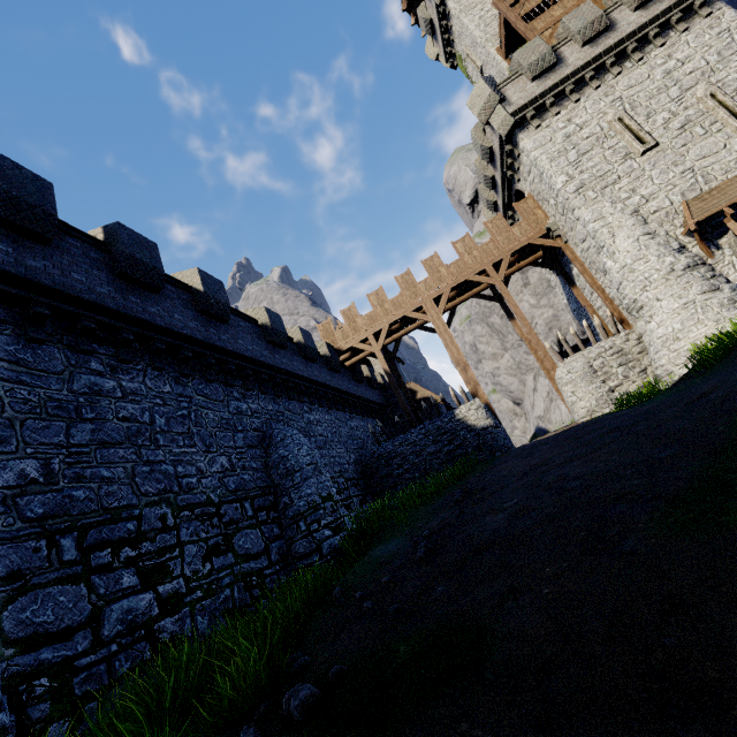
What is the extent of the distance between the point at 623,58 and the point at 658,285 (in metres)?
11.8

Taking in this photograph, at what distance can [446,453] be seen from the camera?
62.2 ft

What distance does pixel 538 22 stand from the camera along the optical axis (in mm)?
20109

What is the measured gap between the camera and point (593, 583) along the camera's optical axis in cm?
369

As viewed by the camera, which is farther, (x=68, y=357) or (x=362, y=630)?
(x=68, y=357)

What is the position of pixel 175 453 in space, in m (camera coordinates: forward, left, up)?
(9.90, 5.18, -2.27)

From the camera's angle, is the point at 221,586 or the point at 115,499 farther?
the point at 221,586

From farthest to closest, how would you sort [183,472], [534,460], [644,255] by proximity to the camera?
[644,255] → [534,460] → [183,472]

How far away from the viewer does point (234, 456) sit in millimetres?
11875

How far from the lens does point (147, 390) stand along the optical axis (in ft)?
33.1

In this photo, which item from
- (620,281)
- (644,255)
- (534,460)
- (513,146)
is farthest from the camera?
(513,146)

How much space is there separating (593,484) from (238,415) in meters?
10.9

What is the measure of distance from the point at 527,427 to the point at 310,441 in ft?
169

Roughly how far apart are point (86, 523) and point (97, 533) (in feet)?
0.94

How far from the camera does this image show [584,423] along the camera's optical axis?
13484 millimetres

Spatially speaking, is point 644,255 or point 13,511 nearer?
point 13,511

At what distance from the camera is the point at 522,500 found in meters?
7.55

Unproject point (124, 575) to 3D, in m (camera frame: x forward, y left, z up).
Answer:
(7.34, 4.85, -4.12)

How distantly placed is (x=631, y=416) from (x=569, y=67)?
1798 cm

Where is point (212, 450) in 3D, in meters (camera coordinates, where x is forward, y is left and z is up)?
(11.14, 4.72, -2.49)

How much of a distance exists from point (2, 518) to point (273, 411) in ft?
31.1

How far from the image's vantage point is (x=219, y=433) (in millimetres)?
11789

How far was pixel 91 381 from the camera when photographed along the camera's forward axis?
8.76 metres
